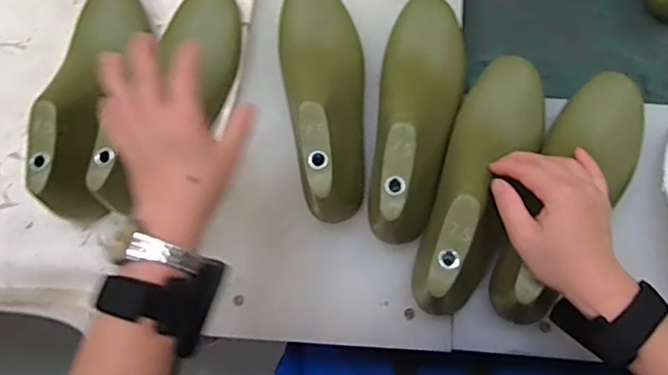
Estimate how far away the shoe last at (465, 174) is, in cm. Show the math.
Edges: (525, 59), (425, 311)
True span ≈ 23.7 cm
Span in pixels = √((525 - 425)² + (311 - 59)²) = 271 px
Focal length ≈ 550 px
Distance from the camera = focal length · true span / span in pixels = 550 · 23.7 / 271 = 48.1 cm
